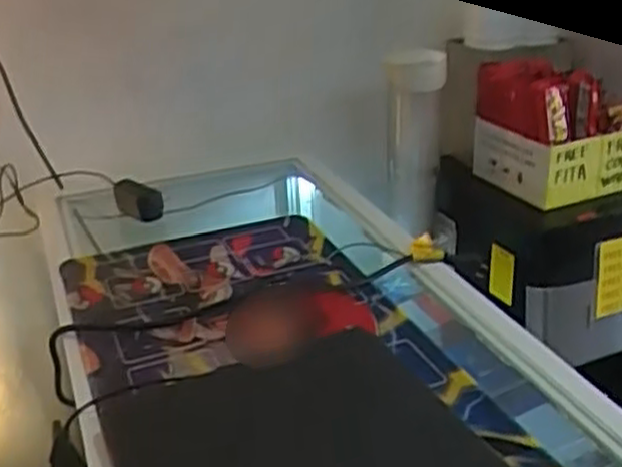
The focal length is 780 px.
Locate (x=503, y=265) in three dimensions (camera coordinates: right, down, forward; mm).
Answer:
(269, 44, 1076)

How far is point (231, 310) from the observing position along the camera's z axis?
2.535ft

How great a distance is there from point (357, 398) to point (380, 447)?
5.5cm

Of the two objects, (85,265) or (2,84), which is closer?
(85,265)

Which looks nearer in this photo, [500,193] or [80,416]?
[80,416]

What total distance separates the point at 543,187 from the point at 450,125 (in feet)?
0.62

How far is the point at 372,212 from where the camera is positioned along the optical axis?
1.15 m

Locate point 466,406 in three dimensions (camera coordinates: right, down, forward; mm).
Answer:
(127, 142, 631)

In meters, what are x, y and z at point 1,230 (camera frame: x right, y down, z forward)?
(-0.425, -0.003, 1.089)

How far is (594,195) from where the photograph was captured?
112.3 cm

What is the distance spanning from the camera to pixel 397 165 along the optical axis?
112.9 cm

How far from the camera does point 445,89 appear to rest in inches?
43.58

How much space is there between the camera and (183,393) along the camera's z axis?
0.63 meters

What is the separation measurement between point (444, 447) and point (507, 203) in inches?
25.37

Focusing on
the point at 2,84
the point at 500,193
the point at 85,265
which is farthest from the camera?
the point at 500,193

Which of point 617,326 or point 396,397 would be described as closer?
point 396,397

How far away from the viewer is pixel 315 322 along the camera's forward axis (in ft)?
2.44

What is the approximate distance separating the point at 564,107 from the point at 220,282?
54.9 centimetres

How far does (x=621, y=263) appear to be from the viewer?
1086mm

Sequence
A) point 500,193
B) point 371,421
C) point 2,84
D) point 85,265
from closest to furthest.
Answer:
point 371,421
point 85,265
point 2,84
point 500,193

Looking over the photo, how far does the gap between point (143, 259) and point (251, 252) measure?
12.1 cm

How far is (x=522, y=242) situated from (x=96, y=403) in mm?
650

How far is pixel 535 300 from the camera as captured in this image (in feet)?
3.54
